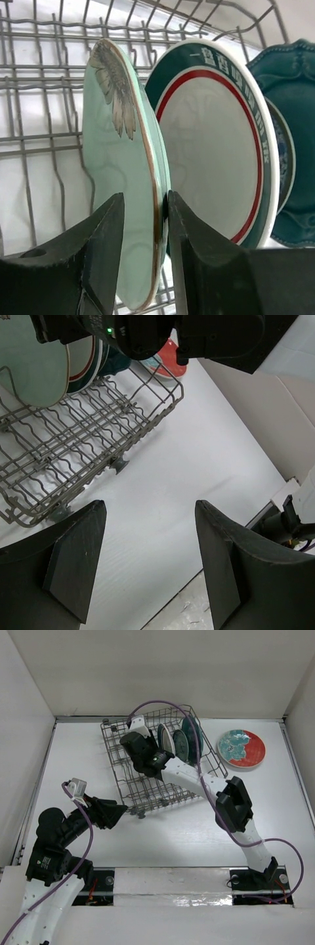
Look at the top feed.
Calculate the distance from the surface at (97, 261) to the surface at (266, 229). Report lengths in centimeters. Roughly is fine. Format: JSON
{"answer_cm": 12}
Calculate the distance from the surface at (80, 145) to the surface at (108, 143). Report lengths in centimeters. Roughly is fine. Format: JSON
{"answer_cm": 10}
Calculate the distance from the surface at (76, 27) to the surface at (11, 132). Report lengths in centimeters. Roughly is fine. Format: JSON
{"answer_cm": 16}
Report the depth value at the surface at (38, 187). Report lengths in centimeters. Roughly is fine. Format: JSON
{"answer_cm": 29}
